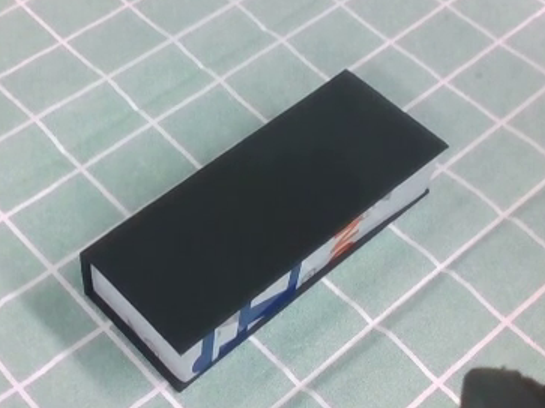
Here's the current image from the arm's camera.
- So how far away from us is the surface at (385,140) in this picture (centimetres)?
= 40.8
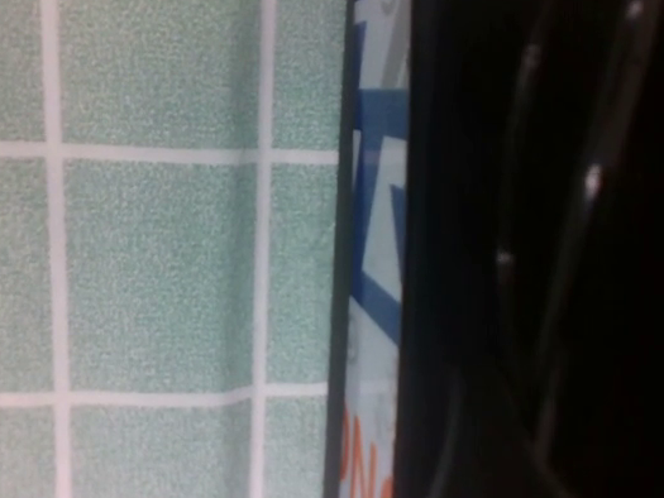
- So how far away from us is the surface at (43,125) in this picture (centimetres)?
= 14.7
